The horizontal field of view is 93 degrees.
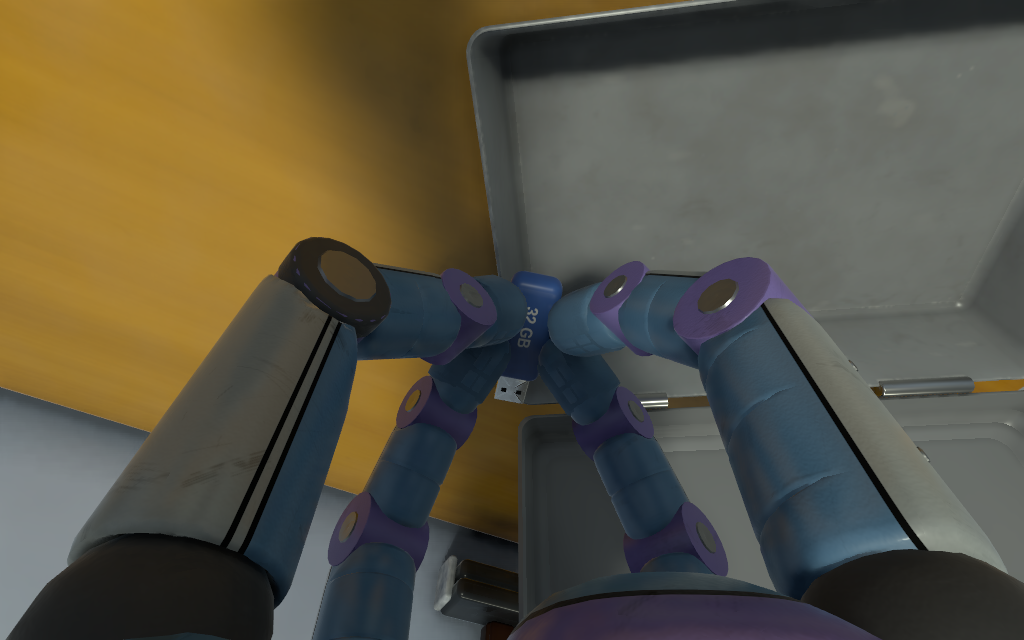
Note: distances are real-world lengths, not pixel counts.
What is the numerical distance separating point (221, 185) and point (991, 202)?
369 mm

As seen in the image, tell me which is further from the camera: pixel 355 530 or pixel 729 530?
pixel 729 530

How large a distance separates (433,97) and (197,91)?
0.104m

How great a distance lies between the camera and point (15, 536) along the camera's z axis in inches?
11.53

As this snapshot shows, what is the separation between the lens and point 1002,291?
24.0cm

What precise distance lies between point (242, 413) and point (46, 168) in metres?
0.273

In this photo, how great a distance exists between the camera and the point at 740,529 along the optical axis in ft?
0.742

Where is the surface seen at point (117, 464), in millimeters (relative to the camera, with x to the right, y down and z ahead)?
(-282, 103, 345)

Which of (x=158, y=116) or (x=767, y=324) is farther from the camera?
(x=158, y=116)

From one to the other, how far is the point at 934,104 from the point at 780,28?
78 mm

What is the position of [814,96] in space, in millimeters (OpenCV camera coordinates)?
(127, -94, 203)

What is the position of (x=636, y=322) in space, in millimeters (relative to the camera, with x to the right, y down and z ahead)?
(31, 1, 120)

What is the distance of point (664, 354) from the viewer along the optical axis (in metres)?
0.116

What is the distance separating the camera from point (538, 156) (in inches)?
8.71

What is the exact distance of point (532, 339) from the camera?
6.87 inches

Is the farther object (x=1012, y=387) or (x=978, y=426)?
(x=1012, y=387)

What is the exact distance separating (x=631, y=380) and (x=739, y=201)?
0.101 metres

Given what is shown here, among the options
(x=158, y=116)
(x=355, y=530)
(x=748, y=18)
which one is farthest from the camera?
(x=158, y=116)

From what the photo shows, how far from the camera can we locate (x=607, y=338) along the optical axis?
14.0 centimetres

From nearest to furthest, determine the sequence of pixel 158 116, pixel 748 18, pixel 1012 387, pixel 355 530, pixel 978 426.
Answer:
pixel 355 530 → pixel 748 18 → pixel 158 116 → pixel 978 426 → pixel 1012 387

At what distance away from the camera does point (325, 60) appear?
0.670ft

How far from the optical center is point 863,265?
24.9 centimetres

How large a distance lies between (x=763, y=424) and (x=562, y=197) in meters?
0.181
